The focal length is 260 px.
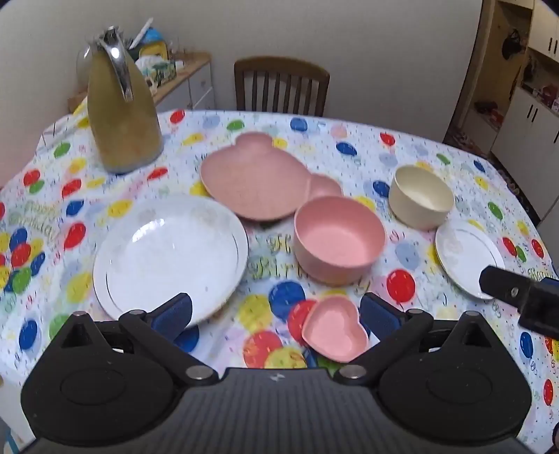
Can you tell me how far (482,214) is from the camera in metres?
0.433

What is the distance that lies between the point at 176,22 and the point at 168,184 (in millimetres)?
991

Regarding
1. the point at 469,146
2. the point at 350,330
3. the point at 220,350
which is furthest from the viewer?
the point at 469,146

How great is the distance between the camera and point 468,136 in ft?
6.906

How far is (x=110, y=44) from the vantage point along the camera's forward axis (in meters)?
0.238

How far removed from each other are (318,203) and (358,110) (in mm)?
1118

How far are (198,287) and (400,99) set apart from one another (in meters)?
1.344

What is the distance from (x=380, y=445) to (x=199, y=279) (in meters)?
0.298

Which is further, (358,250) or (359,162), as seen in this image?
(359,162)

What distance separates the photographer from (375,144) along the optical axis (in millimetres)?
511

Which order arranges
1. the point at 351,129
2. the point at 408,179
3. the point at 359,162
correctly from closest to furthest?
the point at 408,179 → the point at 359,162 → the point at 351,129

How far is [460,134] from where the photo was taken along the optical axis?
210.4 cm

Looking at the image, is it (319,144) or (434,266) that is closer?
(434,266)

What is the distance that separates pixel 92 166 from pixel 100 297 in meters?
0.286

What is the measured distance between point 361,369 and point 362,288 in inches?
10.87

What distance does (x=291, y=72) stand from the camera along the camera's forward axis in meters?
0.987

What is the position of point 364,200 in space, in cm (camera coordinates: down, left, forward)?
(-5.2, -14.4, 40.9)

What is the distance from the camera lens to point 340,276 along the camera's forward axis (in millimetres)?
294

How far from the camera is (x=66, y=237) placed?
0.310 m

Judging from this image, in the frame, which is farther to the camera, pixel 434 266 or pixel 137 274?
pixel 434 266

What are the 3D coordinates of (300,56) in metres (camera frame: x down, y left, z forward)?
(-0.799, -0.110, 0.988)

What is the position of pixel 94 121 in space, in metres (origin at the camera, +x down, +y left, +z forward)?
(-0.178, 0.292, 0.316)

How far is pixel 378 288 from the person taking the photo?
322 mm
